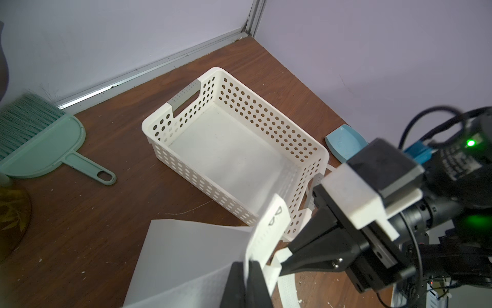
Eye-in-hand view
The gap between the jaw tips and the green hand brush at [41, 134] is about 380 millimeters.
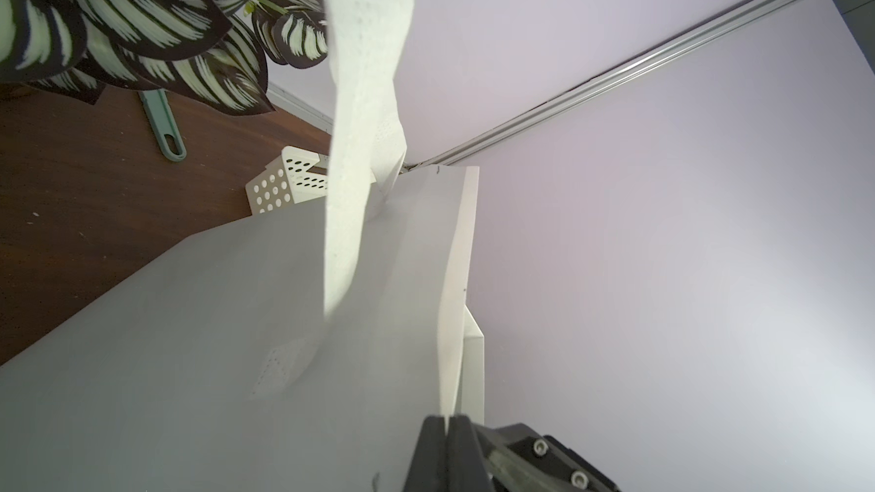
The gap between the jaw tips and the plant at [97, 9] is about 206 millimeters.
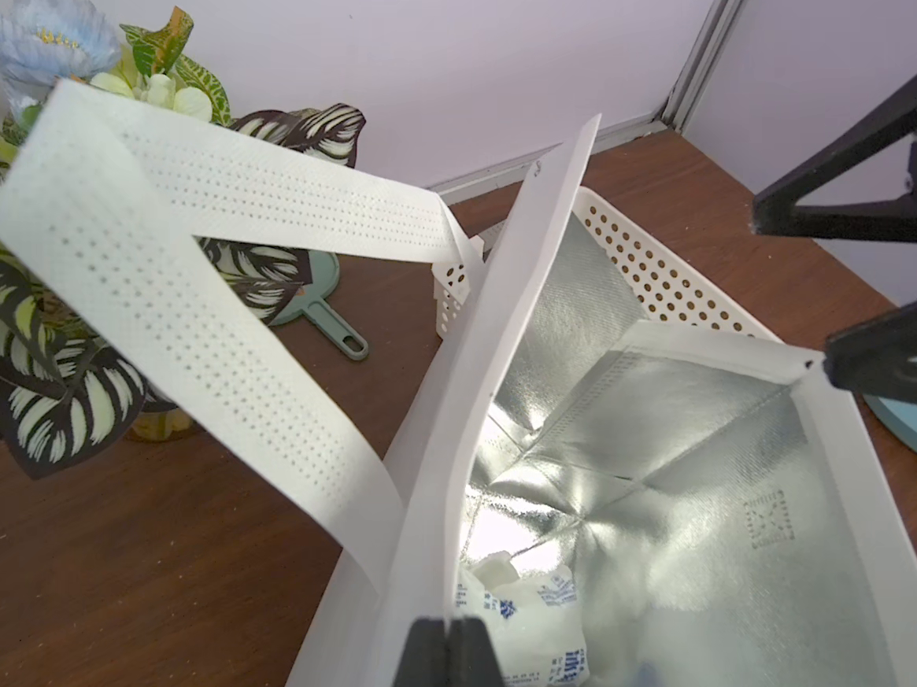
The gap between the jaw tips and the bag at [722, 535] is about 226 millimeters.
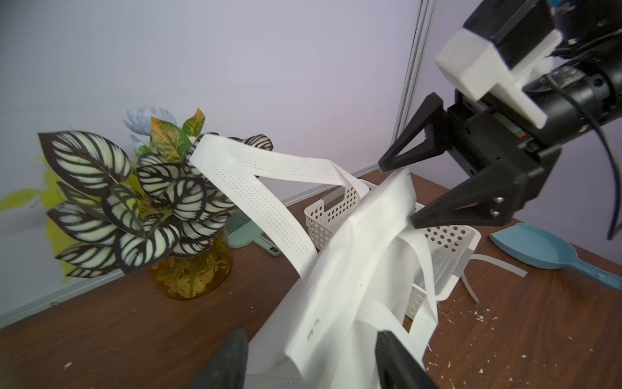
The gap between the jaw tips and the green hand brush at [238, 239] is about 450 millimeters.
